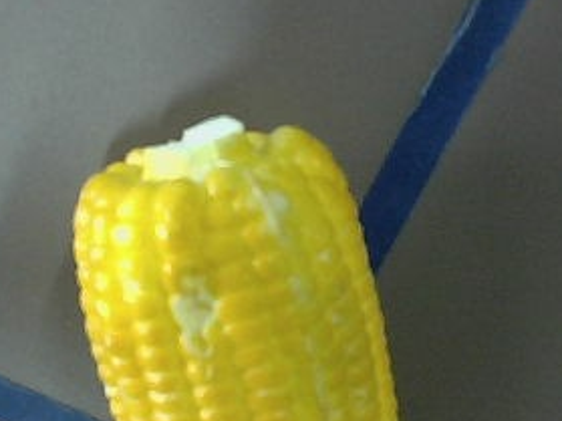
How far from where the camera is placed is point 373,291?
0.562 feet

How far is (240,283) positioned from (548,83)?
0.08 metres

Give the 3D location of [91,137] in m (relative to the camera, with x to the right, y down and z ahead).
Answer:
(-0.037, -0.014, 0.183)

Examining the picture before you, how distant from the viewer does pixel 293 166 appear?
16.4 centimetres

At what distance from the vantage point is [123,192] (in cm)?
16.1

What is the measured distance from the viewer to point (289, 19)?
0.18 metres

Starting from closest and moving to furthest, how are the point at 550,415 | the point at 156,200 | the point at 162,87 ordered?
the point at 156,200 → the point at 162,87 → the point at 550,415

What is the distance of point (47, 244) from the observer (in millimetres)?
188

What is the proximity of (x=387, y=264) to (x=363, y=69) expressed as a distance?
0.04 meters

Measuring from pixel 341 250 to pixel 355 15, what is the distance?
48 mm

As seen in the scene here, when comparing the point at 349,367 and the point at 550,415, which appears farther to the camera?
the point at 550,415

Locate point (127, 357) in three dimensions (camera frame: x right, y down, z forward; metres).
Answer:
(-0.027, 0.025, 0.160)

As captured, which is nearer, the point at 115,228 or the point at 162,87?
the point at 115,228

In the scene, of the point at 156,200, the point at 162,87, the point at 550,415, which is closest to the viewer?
the point at 156,200

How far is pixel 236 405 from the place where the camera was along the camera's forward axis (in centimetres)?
15.8

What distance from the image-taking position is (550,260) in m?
0.20

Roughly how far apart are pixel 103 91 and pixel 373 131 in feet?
0.18

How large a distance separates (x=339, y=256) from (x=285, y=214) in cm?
1.3

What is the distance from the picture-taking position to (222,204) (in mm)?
156

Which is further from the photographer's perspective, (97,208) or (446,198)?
(446,198)

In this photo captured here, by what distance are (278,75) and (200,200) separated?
0.04 meters

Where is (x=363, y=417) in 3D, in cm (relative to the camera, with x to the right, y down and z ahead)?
(1.5, 3.8, 16.8)

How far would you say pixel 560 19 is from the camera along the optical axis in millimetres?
185
